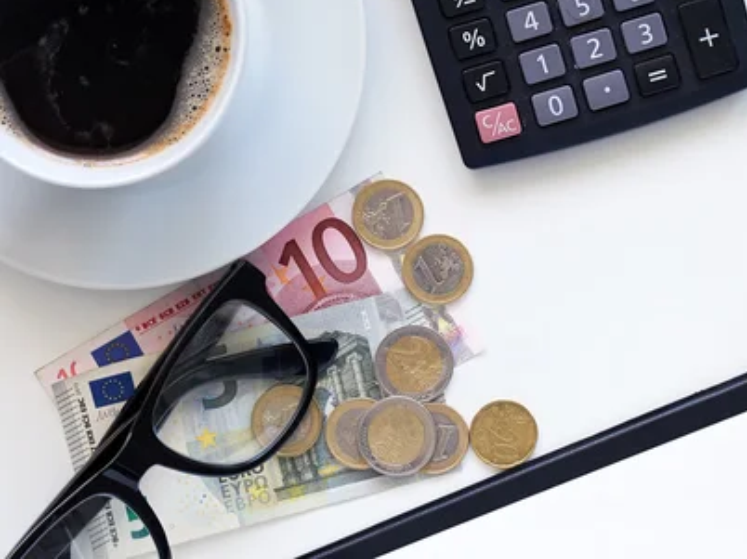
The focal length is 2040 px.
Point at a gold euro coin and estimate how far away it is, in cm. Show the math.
Location: (396, 437)
Edges: (394, 476), (400, 398)
Size in the image = √((400 - 394)² + (476 - 398)²) = 78 px
True size ≈ 2.6 cm
Depth = focal length × true size / size in the image = 2040 × 2.6 / 78 = 68.0 cm
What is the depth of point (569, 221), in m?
0.673
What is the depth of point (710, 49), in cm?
65.7
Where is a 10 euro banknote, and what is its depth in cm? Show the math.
Location: (292, 283)
Edges: (36, 372), (396, 260)
Size in the image = √((396 - 36)² + (372 - 260)²) = 377 px
True size ≈ 12.4 cm
Depth = focal length × true size / size in the image = 2040 × 12.4 / 377 = 67.1 cm
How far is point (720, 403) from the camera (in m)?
0.666
